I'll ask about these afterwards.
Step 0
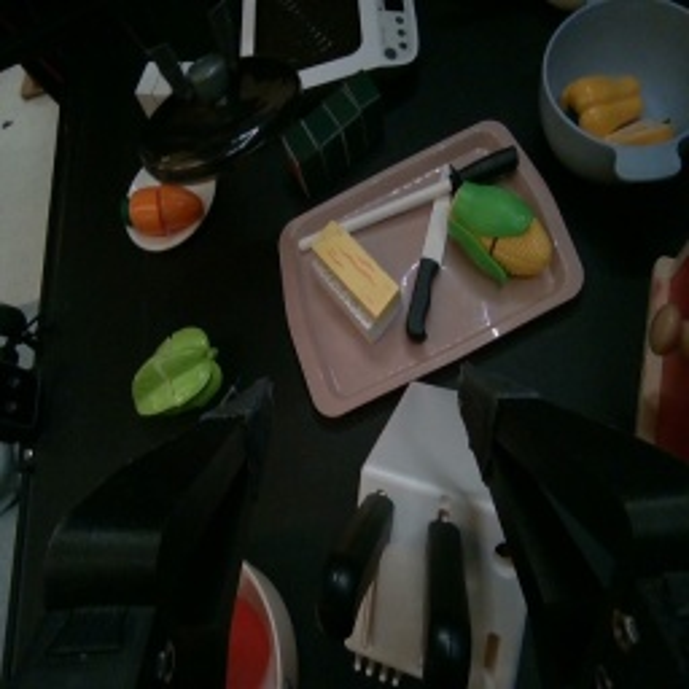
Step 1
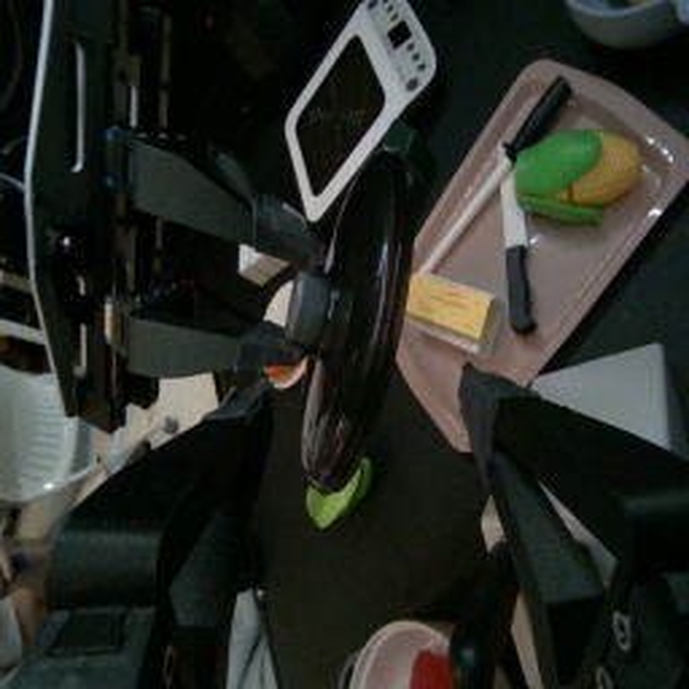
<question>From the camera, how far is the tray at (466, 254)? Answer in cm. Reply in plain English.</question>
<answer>Around 36.1 centimeters.</answer>
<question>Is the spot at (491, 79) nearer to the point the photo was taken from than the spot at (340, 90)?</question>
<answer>Yes</answer>
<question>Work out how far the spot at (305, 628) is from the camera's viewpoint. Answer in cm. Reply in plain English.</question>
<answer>Estimated at 40.3 centimeters.</answer>
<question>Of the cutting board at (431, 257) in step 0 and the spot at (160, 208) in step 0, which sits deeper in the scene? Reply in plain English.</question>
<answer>The spot at (160, 208) in step 0, by depth.</answer>
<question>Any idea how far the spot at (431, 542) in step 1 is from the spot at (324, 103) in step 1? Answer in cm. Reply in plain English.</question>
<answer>The distance is about 38.4 centimeters.</answer>
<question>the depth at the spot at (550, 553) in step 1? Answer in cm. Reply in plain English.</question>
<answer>Roughly 10.7 centimeters.</answer>
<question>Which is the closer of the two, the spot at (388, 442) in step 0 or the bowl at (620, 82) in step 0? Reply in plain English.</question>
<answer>That's the spot at (388, 442) in step 0.</answer>
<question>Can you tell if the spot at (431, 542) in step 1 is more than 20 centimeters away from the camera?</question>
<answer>Yes</answer>
